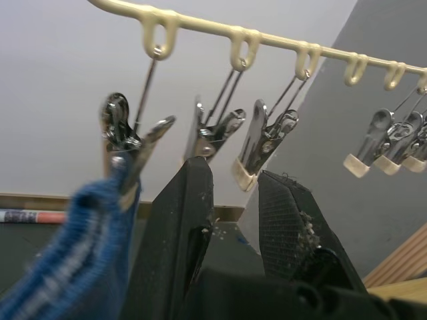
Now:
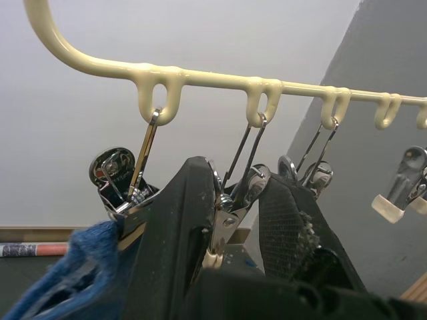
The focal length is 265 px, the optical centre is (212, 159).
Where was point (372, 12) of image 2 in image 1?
out of view
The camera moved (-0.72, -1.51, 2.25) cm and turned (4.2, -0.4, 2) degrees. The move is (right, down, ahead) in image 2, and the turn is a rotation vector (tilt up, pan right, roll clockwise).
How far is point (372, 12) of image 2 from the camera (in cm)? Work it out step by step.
Match in image 1: out of view, so can't triangulate
Depth ≈ 74.7 cm
